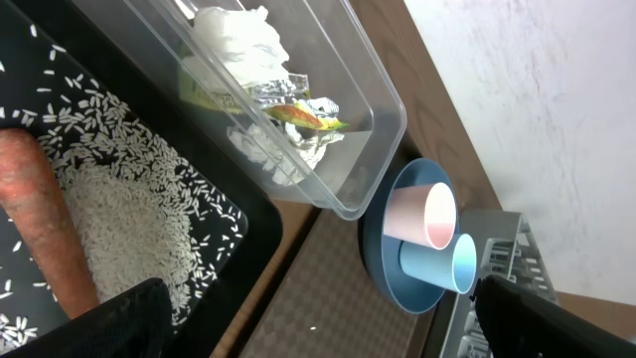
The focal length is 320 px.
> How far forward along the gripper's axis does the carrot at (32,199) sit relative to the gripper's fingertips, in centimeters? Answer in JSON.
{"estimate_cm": 8.0}
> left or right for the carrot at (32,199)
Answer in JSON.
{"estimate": "left"}
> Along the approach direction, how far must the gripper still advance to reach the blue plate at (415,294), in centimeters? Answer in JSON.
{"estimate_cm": 25.8}
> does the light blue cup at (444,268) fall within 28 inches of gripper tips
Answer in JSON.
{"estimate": true}
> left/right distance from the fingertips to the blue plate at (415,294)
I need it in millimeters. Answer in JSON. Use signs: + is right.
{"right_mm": 132}
